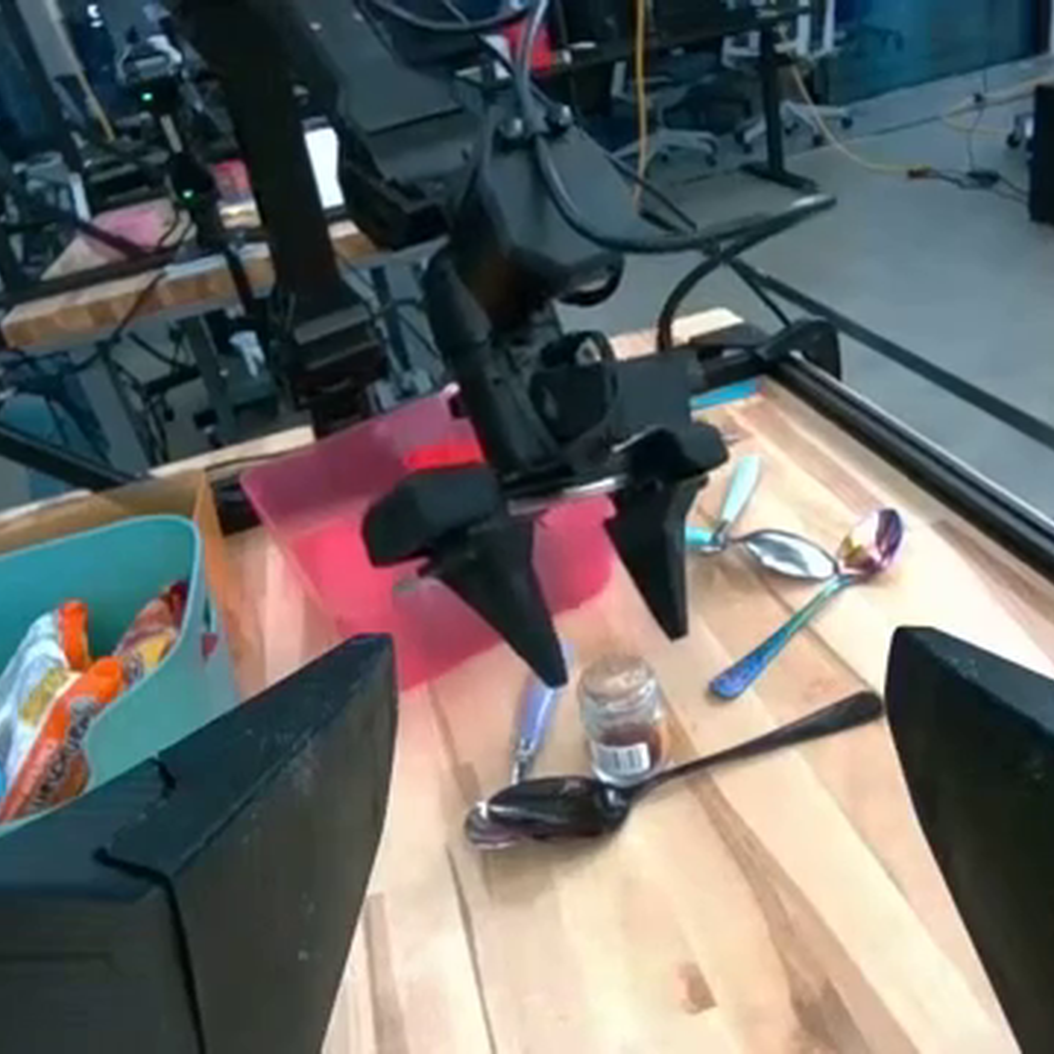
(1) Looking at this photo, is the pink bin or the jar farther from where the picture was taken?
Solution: The pink bin sits farther back.
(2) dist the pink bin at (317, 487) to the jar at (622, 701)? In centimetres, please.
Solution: About 37.1 cm apart.
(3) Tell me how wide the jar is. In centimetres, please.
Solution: It's about 3.9 cm across.
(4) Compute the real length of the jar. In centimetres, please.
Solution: About 6.3 cm.
